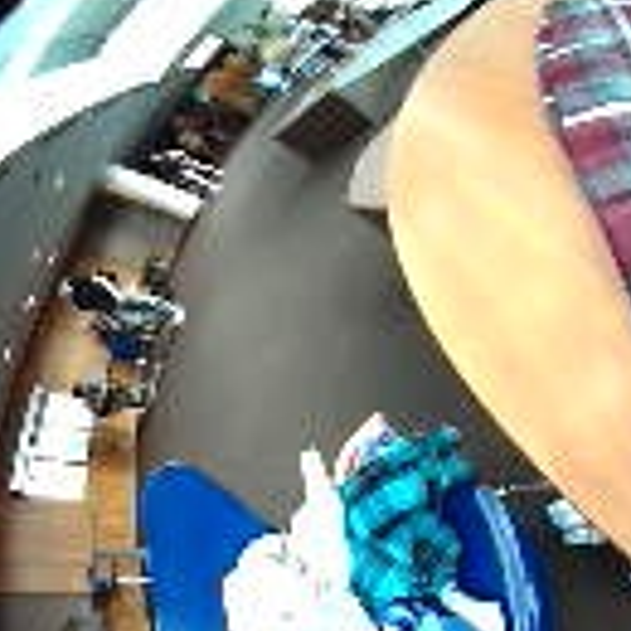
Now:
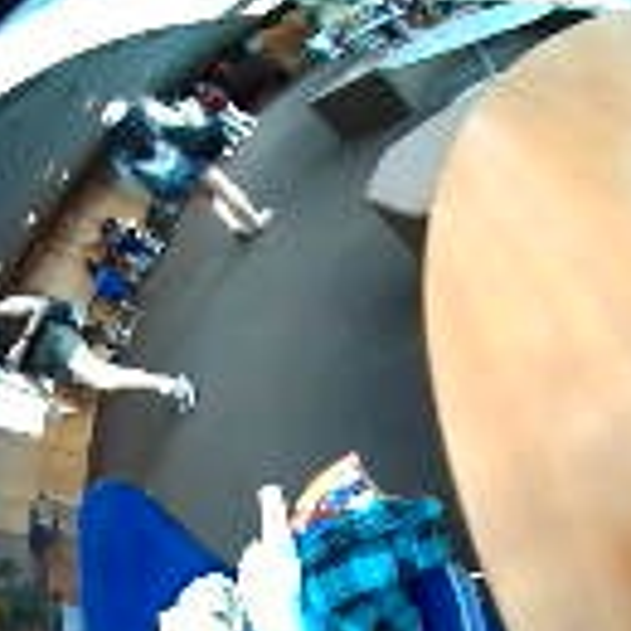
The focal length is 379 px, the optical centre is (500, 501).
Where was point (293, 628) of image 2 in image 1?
[343, 561]
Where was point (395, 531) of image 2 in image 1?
[419, 457]
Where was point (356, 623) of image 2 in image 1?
[397, 544]
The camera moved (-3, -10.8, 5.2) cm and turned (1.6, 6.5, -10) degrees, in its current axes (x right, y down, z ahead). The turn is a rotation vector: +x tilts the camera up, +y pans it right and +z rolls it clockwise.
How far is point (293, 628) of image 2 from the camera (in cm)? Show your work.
Same point in image 1: (343, 561)
Lens distortion: too large to triangulate
Depth by eye ≈ 41.8 cm
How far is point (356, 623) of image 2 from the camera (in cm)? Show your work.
Same point in image 1: (397, 544)
Lens distortion: too large to triangulate
Depth by eye ≈ 42.6 cm
